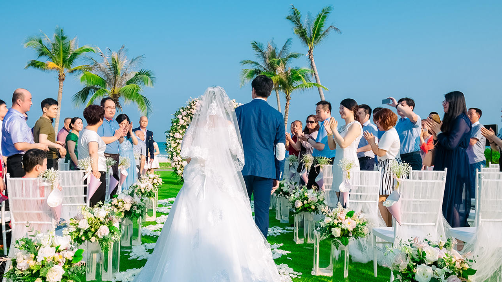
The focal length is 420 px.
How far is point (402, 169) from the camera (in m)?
5.922
